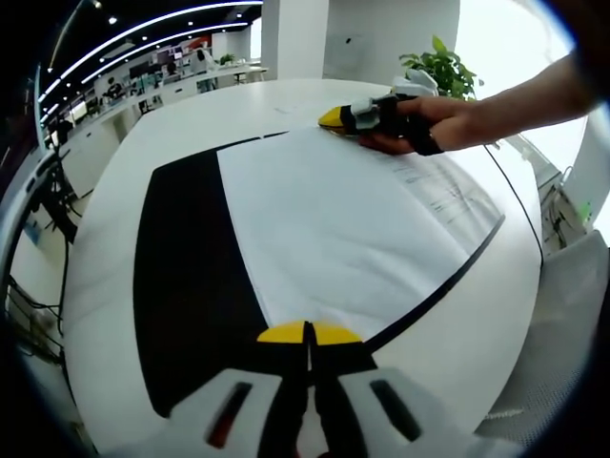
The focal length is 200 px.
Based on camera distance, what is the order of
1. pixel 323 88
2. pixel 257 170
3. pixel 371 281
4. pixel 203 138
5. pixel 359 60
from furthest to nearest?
pixel 359 60 → pixel 323 88 → pixel 203 138 → pixel 257 170 → pixel 371 281

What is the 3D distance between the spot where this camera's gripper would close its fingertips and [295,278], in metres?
0.037

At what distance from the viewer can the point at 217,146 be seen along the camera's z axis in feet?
0.916

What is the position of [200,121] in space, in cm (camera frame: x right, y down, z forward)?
(-25.0, -25.3, 37.4)

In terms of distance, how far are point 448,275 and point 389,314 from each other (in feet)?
0.236

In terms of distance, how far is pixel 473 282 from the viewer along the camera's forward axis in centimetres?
14.3

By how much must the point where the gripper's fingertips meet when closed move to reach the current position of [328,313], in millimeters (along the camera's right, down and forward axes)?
(11, -2, 11)

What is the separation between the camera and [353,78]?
2.483 meters

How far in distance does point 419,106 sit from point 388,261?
0.200 m

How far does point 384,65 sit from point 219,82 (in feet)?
11.570

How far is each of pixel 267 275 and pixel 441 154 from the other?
14.84 inches

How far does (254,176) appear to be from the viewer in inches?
8.76

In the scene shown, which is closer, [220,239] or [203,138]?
[220,239]

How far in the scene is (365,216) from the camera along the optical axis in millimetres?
183

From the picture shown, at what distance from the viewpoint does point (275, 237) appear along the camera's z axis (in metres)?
0.166

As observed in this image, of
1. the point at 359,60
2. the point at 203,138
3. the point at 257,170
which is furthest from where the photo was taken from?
the point at 359,60

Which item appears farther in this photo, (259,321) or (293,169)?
(293,169)

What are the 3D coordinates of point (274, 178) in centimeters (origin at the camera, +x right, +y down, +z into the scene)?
(-3.6, -5.6, 21.8)

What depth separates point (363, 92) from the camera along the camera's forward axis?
689 mm

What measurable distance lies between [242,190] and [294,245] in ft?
0.303

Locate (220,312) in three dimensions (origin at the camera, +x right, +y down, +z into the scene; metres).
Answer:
(-0.060, 0.058, 0.122)

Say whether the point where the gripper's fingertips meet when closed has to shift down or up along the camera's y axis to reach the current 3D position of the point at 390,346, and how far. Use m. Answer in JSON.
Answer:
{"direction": "down", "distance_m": 0.022}

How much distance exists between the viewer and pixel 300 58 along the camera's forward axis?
200.6 centimetres

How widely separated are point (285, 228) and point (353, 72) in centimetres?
341.0

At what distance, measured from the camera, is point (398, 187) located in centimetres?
21.4

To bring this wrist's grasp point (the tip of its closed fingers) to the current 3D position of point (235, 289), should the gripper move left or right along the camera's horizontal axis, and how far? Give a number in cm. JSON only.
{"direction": "left", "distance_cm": 5.5}

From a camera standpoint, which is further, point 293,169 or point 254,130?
point 254,130
